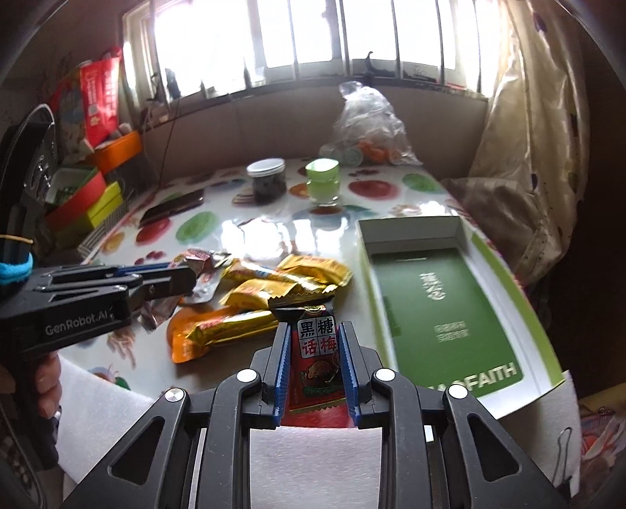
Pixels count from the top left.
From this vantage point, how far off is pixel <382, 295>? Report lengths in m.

I'd estimate 0.234 meters.

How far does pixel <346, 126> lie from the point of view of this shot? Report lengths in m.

Approximately 0.464 meters.

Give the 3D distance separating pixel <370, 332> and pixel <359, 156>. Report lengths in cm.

About 43.9 centimeters.

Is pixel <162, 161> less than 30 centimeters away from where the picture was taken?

No

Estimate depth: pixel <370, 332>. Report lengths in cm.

Around 20.8 centimeters.

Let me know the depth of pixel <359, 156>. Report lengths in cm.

The depth is 50.9 centimeters.

